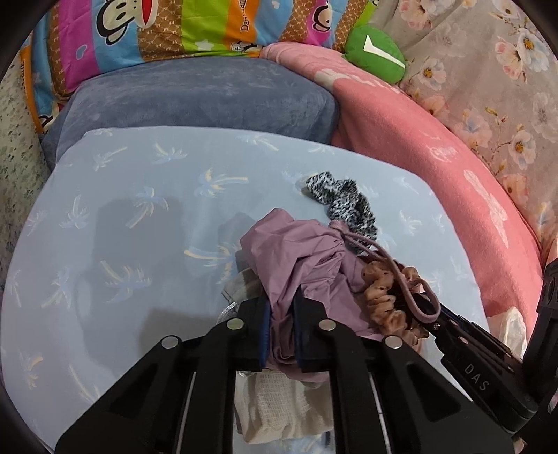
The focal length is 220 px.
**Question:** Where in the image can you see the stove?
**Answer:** Can't see any stove

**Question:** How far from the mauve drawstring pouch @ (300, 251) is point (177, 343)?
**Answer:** 7.8cm

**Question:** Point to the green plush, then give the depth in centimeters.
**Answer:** (377, 56), 72.3cm

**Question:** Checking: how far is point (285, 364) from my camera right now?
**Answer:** 9.2cm

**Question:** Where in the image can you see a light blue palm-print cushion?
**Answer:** (132, 217)

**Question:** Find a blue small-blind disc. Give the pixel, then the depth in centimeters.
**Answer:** Can't see any blue small-blind disc

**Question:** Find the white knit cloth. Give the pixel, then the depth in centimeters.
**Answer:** (275, 409), 11.0cm

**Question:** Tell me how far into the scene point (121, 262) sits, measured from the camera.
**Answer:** 14.0cm

